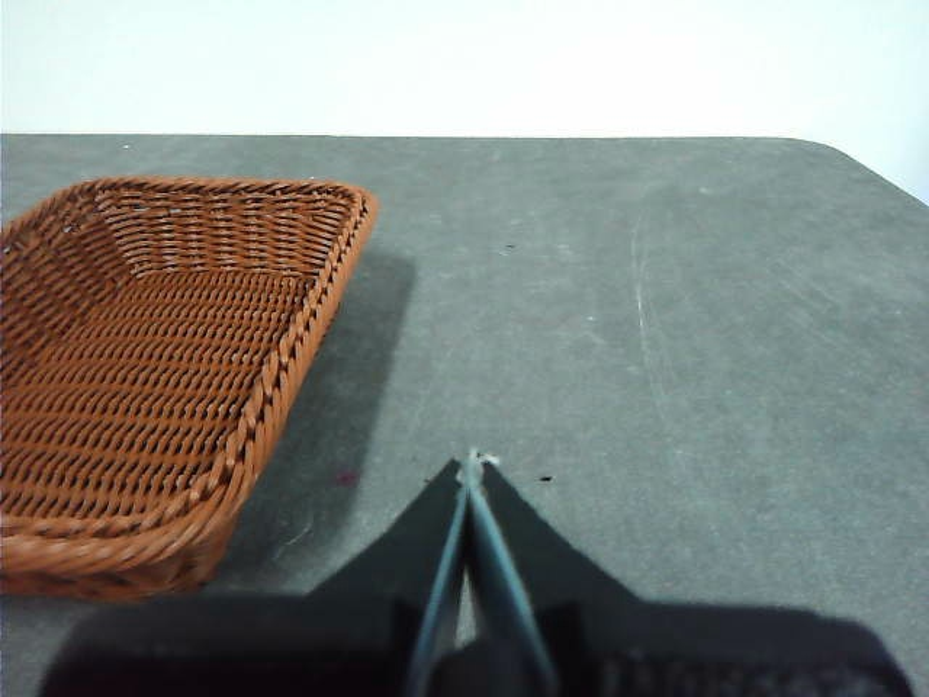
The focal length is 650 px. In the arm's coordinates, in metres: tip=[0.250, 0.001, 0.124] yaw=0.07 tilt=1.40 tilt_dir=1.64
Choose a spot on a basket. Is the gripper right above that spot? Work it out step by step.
Basket: at (169, 304)
Where the gripper would land: below the picture
Error right in the picture ≈ -0.178 m
Error up in the picture ≈ 0.241 m
Picture right, in the arm's axes = (cos(yaw), sin(yaw)) = (cos(0.07), sin(0.07)) = (0.998, 0.070)
Picture up, in the arm's axes = (-sin(yaw), cos(yaw)) = (-0.070, 0.998)
Move = error right × picture right + error up × picture up = -0.178 × (0.998, 0.070) + 0.241 × (-0.070, 0.998) = (-0.195, 0.228) m
New position = tip + move = (0.250, 0.001) + (-0.195, 0.228) = (0.055, 0.229) m
Distance to move = √((-0.195)² + 0.228²) = 0.300 m
Lined up (within 0.02 m)? 0.300 ≥ 0.02, so no
